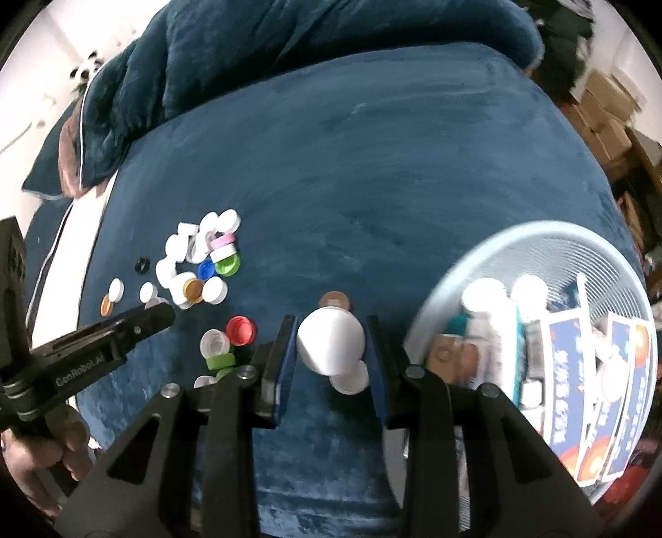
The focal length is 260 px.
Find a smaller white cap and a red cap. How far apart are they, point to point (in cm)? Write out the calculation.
Smaller white cap: at (352, 379), depth ≈ 18.0 cm
Red cap: at (241, 330), depth ≈ 22.3 cm
Offset across the image ≈ 10.2 cm
Depth offset = 22.3 - 18.0 = 4.3 cm
Straight-line distance = sqrt(offset across the image^2 + depth offset^2) = sqrt(10.2^2 + 4.3^2) = 11.1 cm
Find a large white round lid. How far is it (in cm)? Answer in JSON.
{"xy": [331, 344], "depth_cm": 10.7}
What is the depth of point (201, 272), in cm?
26.3
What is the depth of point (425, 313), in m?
0.136
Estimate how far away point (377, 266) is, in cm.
22.2
